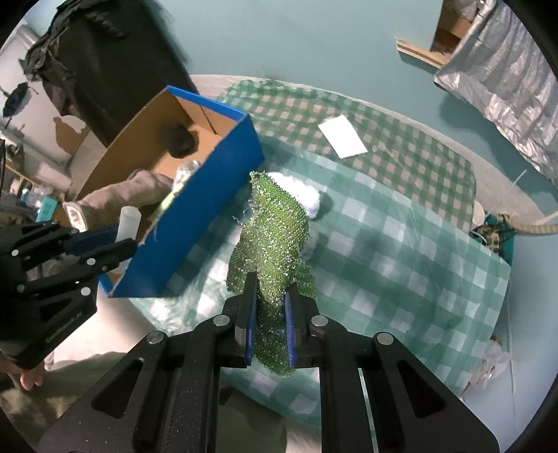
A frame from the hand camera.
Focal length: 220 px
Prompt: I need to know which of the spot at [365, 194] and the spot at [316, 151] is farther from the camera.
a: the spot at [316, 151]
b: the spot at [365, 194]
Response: a

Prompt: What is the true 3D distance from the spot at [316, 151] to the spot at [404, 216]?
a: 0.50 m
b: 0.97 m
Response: a

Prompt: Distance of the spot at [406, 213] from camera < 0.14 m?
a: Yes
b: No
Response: b

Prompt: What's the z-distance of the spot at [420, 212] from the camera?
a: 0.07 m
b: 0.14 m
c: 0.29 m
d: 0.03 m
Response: c

